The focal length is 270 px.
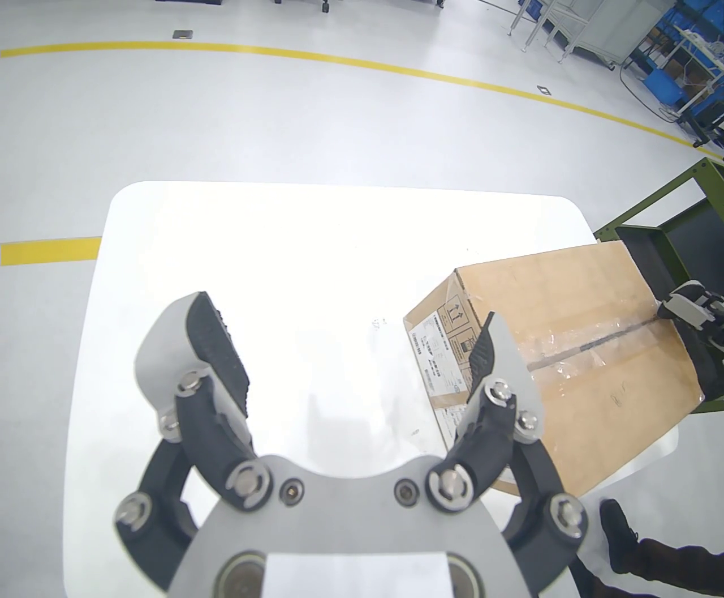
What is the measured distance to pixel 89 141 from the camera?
1141mm

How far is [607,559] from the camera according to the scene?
0.901m

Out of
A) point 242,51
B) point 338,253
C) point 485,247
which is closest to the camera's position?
point 338,253

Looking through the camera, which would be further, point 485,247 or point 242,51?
point 242,51

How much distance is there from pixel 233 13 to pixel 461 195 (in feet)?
7.900

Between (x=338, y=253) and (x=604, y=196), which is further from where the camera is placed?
(x=604, y=196)

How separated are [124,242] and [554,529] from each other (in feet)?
1.761

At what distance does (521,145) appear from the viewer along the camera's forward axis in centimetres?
181.7

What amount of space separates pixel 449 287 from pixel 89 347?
1.507 feet

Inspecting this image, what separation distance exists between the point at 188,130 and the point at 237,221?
1.261 m

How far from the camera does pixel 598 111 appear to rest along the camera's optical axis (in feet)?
7.753

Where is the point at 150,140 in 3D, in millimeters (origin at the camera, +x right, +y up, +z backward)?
(-951, 762, -1213)

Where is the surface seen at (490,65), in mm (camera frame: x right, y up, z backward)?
(1204, 2057, -2206)

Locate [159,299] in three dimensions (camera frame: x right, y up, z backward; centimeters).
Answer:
(-27.3, 0.4, -37.4)

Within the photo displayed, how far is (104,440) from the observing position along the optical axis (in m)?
0.300

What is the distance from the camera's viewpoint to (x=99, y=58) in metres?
1.342

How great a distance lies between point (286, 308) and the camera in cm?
40.8

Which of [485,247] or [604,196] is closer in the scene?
[485,247]

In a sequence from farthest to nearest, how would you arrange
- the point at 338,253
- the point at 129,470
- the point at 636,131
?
the point at 636,131, the point at 338,253, the point at 129,470

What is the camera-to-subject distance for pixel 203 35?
5.176 feet

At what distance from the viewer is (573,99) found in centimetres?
232.4

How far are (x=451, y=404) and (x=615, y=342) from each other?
20.1 centimetres

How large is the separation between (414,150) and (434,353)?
155.9cm
